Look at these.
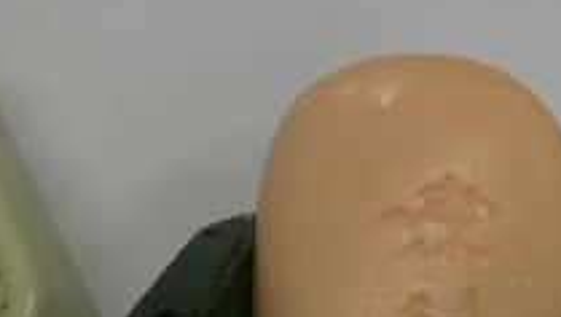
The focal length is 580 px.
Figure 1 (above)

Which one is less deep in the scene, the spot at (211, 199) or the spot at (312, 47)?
The spot at (211, 199).

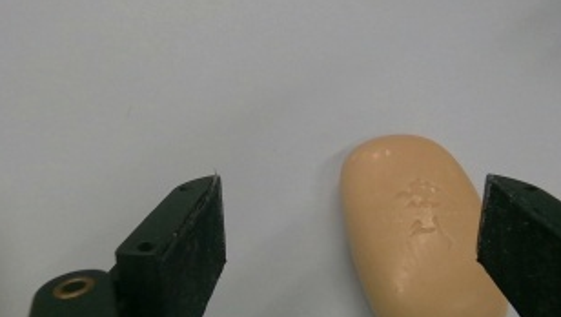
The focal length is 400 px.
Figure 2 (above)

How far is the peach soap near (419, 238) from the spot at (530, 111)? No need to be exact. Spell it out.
Five inches.

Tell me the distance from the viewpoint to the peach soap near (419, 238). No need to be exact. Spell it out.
Six inches.

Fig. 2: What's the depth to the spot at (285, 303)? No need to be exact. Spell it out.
Six inches.

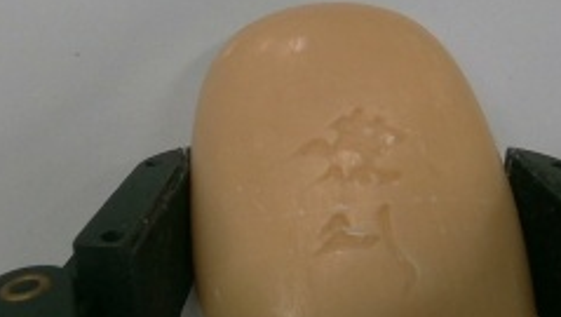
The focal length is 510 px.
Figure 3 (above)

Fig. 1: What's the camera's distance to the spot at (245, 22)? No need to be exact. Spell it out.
Nine inches.

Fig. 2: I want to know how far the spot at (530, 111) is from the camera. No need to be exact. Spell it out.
Eight inches.

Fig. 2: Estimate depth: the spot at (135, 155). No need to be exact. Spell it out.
Eight inches.

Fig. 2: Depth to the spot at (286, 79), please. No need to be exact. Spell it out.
Nine inches.

